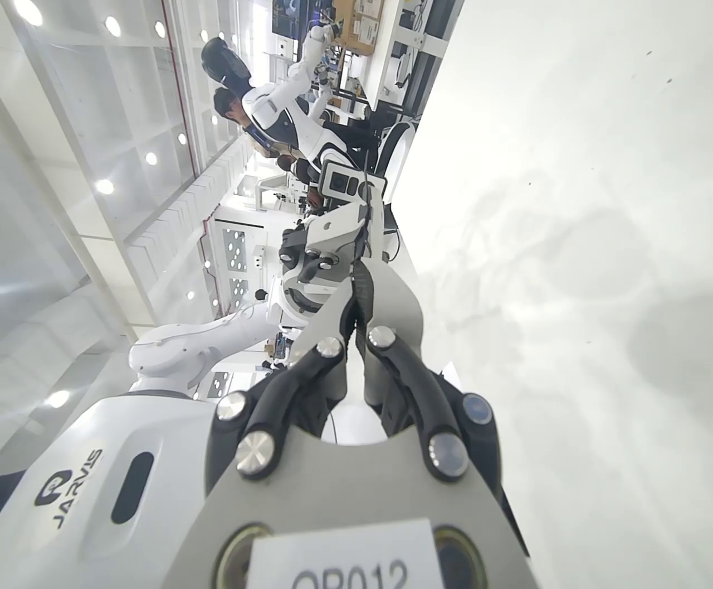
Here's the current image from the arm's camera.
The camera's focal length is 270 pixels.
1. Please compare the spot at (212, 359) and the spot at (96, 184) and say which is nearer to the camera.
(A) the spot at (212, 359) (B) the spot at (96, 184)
(A) the spot at (212, 359)
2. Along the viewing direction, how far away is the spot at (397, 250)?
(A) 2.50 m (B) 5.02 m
(A) 2.50 m
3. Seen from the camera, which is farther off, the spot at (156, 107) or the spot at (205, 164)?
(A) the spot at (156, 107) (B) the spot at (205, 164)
(B) the spot at (205, 164)
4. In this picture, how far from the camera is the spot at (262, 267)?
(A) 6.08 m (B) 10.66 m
(A) 6.08 m
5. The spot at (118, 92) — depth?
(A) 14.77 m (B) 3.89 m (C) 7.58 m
(B) 3.89 m
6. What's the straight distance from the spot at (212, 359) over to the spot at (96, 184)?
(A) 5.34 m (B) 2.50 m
(A) 5.34 m
